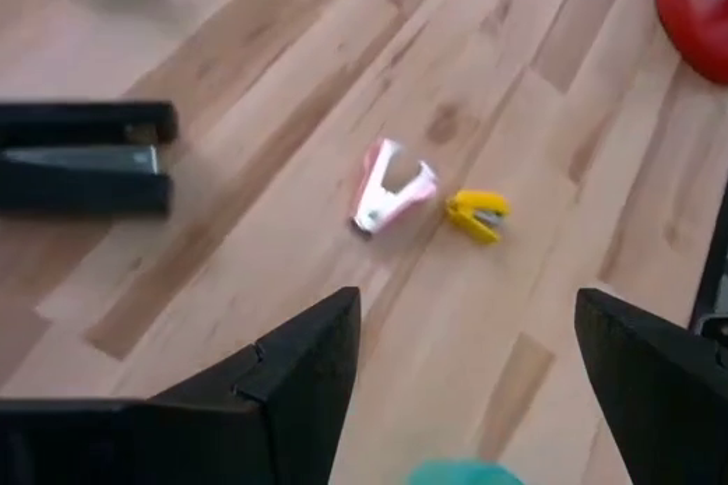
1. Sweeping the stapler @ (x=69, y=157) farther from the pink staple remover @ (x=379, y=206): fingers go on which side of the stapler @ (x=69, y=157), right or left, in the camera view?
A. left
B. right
B
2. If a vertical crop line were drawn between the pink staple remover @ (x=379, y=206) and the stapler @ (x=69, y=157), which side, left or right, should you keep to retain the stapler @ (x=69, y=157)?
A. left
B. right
A
